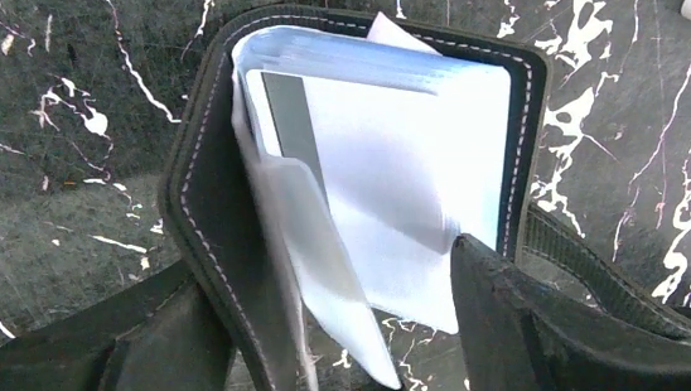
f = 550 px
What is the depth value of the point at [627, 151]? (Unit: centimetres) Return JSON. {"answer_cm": 24.6}
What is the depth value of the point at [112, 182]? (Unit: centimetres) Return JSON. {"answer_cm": 16.2}
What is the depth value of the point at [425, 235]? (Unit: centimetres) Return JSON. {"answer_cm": 14.4}
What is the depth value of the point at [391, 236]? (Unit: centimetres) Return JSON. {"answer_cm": 14.5}
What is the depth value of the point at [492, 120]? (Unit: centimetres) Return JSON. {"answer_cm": 12.5}
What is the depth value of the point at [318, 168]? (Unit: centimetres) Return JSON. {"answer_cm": 13.3}
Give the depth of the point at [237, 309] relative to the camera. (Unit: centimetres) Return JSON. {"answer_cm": 11.1}
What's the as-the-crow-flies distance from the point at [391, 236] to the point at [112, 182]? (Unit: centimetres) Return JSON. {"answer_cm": 8.4}
